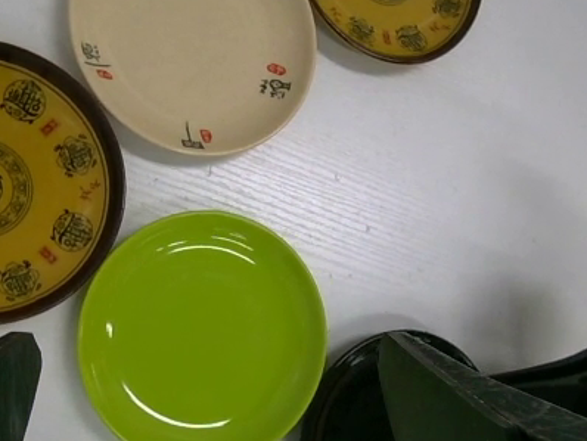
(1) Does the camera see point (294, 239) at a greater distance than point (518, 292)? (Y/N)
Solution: N
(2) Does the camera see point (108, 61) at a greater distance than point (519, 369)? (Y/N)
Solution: N
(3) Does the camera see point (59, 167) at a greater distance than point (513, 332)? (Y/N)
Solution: N
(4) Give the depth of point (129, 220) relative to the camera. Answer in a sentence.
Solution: The z-distance from the camera to point (129, 220) is 13.0 in.
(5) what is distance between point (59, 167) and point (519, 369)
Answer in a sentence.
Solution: The 3D distance between point (59, 167) and point (519, 369) comes to 13.9 in.
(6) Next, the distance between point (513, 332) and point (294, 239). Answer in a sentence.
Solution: Taking depth into account, point (513, 332) and point (294, 239) are 7.5 in apart.
